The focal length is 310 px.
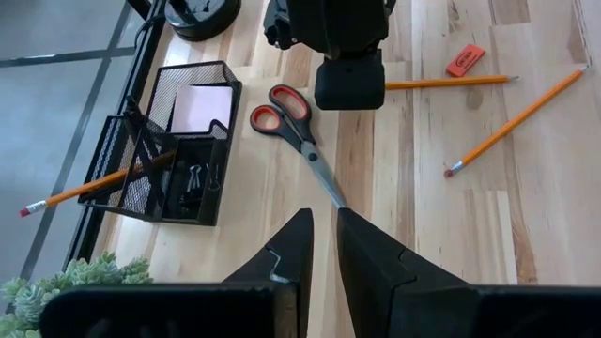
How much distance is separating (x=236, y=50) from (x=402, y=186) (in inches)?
12.54

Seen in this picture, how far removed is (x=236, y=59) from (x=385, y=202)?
30.3 cm

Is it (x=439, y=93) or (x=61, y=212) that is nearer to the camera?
(x=439, y=93)

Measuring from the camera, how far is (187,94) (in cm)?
41.9

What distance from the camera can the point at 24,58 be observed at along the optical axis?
7.148 ft

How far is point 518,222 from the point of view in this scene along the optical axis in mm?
293

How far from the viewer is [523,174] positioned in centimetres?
30.6

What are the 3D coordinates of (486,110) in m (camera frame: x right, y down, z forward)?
(0.206, -0.068, 0.337)

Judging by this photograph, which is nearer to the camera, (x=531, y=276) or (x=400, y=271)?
(x=400, y=271)

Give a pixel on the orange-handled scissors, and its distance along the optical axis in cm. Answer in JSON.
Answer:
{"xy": [299, 127], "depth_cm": 37.9}

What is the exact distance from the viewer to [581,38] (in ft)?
1.103

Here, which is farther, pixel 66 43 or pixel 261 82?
pixel 66 43

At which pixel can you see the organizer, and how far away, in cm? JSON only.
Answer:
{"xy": [140, 178], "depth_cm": 34.2}

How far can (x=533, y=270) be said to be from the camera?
0.912 feet

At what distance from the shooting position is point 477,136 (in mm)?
330

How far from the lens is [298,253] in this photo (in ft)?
0.233

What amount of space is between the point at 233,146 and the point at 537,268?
35.6 cm

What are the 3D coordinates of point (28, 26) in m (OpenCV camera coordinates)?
(-2.090, -1.106, 2.305)

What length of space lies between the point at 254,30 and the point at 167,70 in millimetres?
146
